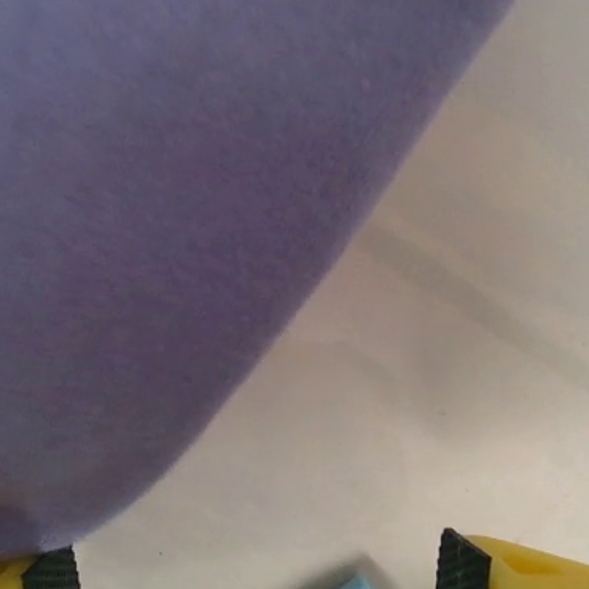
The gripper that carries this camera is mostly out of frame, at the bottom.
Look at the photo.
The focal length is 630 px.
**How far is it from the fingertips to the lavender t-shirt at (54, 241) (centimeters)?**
5.5cm.

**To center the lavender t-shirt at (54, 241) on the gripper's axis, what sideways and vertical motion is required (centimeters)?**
2.7cm to the left, 4.7cm up.

